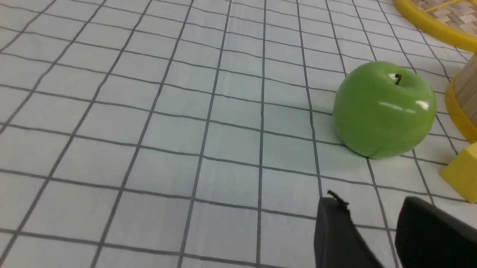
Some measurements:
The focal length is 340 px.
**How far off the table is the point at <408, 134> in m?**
It's 0.047 m up.

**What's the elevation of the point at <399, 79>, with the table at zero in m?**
Its height is 0.072 m.

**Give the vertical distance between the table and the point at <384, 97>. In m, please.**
Its height is 0.067 m.

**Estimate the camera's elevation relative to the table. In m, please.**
It's 0.199 m up.

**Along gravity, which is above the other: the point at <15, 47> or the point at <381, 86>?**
It's the point at <381, 86>.

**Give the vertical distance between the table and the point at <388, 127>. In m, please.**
Its height is 0.048 m.

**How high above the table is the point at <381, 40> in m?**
Its height is 0.000 m.

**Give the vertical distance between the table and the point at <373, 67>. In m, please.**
It's 0.072 m up.

